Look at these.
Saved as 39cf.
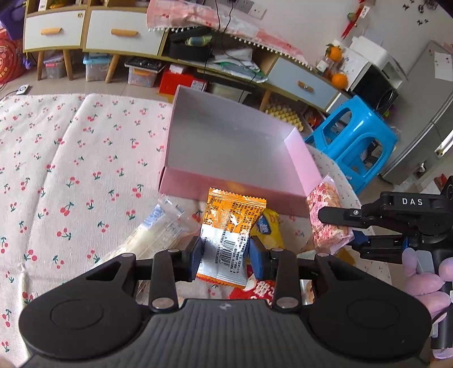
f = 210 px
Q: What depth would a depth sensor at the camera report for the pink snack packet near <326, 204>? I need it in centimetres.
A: 20.4 centimetres.
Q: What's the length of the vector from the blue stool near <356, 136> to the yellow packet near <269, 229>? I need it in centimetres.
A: 87.2 centimetres.
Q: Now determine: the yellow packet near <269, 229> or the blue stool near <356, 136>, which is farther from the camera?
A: The blue stool.
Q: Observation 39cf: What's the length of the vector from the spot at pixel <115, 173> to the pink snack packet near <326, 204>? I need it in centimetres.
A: 24.1 centimetres.
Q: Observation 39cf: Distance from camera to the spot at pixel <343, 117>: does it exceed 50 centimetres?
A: Yep.
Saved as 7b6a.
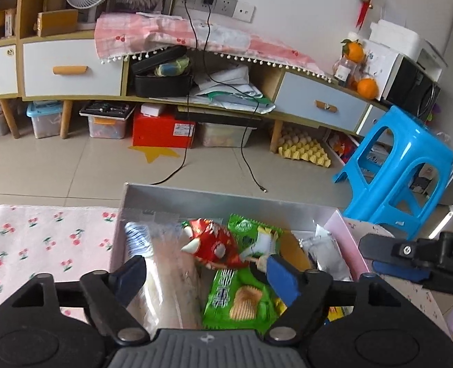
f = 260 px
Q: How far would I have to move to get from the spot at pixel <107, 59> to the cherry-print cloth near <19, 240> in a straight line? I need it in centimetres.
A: 67.6 centimetres.
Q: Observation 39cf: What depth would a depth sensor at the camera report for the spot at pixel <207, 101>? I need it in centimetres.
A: 34.4 centimetres.
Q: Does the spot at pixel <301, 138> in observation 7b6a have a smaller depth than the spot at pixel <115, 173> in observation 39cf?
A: Nope.
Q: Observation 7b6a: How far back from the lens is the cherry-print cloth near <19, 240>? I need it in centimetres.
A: 18.4 centimetres.
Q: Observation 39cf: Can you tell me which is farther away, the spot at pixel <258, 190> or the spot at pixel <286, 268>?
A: The spot at pixel <258, 190>.
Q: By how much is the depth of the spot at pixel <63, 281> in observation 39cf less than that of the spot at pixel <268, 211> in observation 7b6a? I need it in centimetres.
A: 14.1 centimetres.
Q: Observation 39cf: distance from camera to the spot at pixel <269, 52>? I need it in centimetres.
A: 89.3 centimetres.
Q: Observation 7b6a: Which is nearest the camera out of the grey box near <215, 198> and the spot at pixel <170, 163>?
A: The grey box near <215, 198>.
